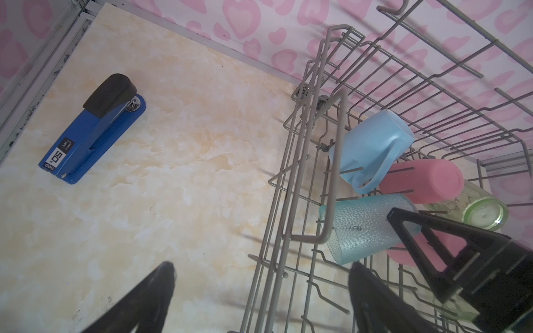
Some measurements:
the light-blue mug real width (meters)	0.08
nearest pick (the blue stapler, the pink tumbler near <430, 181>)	blue stapler
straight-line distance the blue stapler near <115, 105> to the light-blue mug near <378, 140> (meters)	0.37
